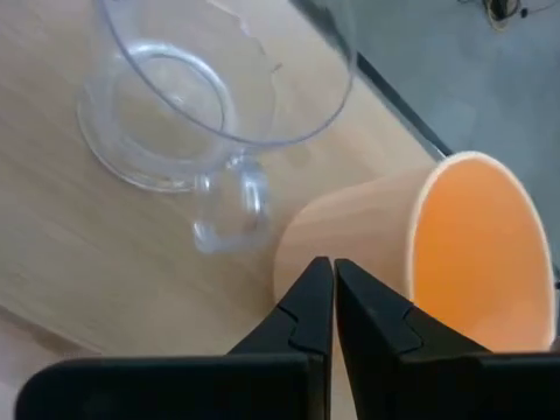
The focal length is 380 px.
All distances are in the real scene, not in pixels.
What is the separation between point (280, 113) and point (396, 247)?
0.111m

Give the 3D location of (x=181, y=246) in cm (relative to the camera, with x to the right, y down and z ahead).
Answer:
(-4.1, 1.5, 16.4)

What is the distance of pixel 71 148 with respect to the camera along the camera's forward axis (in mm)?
148

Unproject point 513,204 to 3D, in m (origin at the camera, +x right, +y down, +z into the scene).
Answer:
(0.093, -0.002, 0.144)

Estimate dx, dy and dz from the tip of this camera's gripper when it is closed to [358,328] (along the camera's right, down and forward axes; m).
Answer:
(-0.001, 0.007, -0.027)

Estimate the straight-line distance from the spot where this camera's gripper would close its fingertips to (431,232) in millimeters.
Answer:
78

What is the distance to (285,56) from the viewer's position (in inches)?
8.13

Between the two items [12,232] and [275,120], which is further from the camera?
[275,120]

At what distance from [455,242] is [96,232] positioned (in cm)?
14.8

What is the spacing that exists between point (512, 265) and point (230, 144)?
0.135 metres

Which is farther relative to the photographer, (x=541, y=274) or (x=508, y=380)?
(x=541, y=274)

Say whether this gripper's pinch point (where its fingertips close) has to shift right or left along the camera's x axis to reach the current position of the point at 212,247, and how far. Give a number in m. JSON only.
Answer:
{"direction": "left", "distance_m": 0.047}

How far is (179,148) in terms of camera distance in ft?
0.556

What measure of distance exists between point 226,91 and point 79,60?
6.2cm

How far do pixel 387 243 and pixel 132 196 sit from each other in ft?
0.335

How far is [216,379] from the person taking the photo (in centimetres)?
3.5

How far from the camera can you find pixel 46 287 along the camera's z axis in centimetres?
13.8

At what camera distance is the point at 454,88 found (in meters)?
2.018

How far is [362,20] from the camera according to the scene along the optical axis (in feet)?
5.664

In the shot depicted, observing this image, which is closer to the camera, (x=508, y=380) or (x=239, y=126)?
(x=508, y=380)

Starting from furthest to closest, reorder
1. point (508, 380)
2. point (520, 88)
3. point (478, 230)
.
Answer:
point (520, 88), point (478, 230), point (508, 380)

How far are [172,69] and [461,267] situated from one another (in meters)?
0.157

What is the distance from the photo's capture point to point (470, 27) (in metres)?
2.202

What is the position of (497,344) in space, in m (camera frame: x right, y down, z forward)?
(0.091, 0.057, 0.153)

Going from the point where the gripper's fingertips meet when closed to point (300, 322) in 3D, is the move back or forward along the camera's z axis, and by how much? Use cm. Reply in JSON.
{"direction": "back", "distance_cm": 4.0}

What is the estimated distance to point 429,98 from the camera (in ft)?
6.214

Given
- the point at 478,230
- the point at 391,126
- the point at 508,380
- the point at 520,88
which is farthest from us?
the point at 520,88
